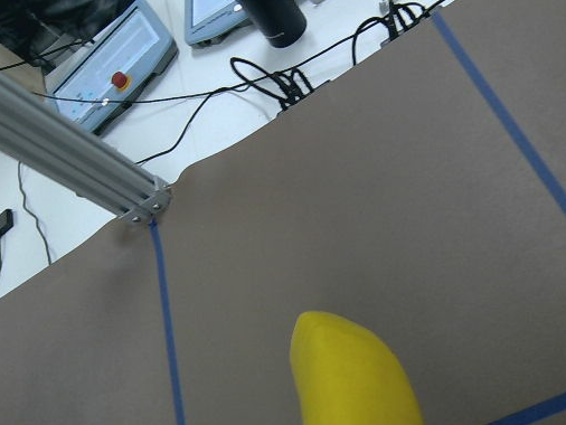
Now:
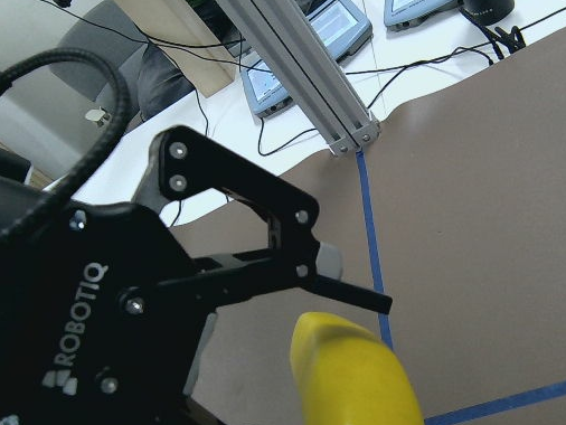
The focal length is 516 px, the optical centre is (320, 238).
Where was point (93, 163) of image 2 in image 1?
out of view
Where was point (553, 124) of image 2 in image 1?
[322, 197]
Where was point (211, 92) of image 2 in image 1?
hidden
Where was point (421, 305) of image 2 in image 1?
[213, 406]
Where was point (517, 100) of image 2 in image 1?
[292, 166]
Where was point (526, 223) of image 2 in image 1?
[299, 311]
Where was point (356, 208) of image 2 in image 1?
[153, 290]
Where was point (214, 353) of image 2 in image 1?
out of view
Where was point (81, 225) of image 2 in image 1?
out of view
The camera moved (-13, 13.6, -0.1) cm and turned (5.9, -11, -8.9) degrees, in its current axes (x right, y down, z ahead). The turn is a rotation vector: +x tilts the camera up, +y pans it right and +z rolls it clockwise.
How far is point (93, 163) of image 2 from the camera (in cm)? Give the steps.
Match in image 1: out of view, so can't triangulate
Depth ~ 13.5 cm
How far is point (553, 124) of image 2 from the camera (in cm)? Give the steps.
Match in image 1: (322, 197)
Lens distortion: small
With the camera's turn undone = (322, 197) rotated by (-5.9, 11, 8.9) degrees = (424, 259)
Disparity in y = 259 - 124 = 135 px
Pixels from centre = 259 - 238 = 21 px
Depth = (focal length * move down - pixels from centre * move ahead) / disparity = (516 * 13.6 - 21 * (-0.1)) / 135 = (7017.6 - (-2.1)) / 135 = 7019.7 / 135 = 52.0 cm
